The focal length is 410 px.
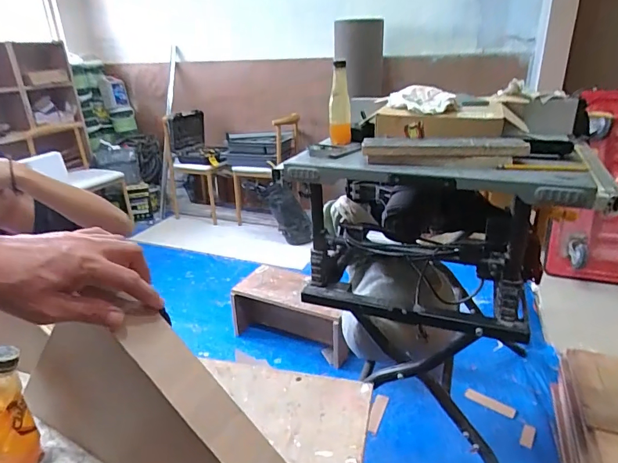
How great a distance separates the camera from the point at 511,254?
30.93 inches

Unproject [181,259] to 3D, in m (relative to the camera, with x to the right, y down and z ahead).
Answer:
(-0.715, 0.158, 2.310)

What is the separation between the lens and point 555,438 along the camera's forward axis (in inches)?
47.77

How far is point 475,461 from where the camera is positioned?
114.2 cm

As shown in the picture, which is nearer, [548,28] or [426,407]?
[426,407]

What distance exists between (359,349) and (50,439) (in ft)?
2.385

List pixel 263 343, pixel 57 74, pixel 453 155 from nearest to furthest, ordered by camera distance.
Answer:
pixel 453 155 → pixel 263 343 → pixel 57 74

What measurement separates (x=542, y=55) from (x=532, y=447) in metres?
1.854

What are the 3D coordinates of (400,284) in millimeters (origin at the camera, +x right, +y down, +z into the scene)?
(242, 141, 1089)

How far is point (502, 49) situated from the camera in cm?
239.5

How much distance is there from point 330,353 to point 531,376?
0.714 meters

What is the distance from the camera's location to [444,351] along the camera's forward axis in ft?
2.834

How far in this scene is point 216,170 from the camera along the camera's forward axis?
107.77 inches

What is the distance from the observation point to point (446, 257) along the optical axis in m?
0.789

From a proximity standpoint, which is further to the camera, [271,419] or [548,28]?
[548,28]

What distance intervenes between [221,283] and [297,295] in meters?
0.654

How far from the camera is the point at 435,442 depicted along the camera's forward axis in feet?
3.985

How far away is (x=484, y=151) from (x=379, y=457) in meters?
0.900

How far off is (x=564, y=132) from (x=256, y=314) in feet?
4.105

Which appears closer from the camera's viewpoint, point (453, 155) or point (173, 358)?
point (173, 358)

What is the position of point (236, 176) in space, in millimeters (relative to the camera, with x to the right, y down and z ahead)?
(-486, -373, 2766)

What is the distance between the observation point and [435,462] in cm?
116.5

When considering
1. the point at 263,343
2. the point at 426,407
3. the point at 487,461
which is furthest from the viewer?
the point at 263,343
